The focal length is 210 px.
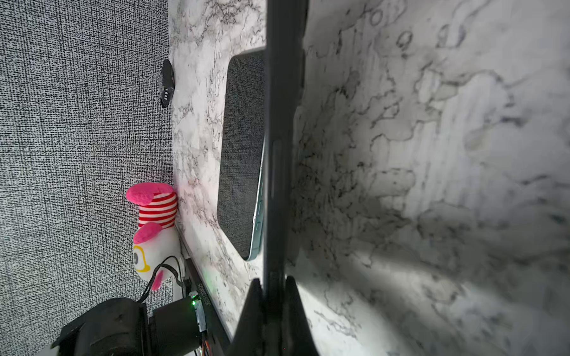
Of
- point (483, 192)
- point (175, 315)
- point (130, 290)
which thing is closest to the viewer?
point (483, 192)

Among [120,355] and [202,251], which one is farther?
[202,251]

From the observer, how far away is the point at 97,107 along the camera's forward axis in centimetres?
41.7

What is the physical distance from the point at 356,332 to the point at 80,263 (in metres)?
0.62

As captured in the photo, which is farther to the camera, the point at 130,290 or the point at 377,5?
the point at 130,290

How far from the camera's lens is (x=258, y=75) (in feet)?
0.45

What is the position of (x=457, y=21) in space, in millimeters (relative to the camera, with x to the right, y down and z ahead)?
(51, -43, 65)

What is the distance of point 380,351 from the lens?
95 millimetres

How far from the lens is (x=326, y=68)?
10.4 cm

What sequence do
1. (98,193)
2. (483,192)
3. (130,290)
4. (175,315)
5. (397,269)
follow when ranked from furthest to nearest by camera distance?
1. (130,290)
2. (98,193)
3. (175,315)
4. (397,269)
5. (483,192)

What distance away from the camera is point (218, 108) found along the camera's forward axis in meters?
0.22

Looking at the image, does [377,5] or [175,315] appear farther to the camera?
[175,315]

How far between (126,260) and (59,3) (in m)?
0.52

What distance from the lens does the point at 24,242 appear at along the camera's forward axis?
39.4cm

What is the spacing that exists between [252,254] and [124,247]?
51.3cm

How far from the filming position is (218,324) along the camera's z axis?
0.26 meters

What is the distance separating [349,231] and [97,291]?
0.66m

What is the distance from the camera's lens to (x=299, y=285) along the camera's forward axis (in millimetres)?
135

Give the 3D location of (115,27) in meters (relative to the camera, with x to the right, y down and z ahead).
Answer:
(-0.353, -0.294, 0.407)

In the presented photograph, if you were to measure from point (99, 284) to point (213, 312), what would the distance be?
1.390 ft

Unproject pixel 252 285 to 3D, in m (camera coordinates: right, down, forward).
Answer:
(-0.013, 0.041, 0.087)

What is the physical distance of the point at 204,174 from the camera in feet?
0.92

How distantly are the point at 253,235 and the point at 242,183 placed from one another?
0.04 metres
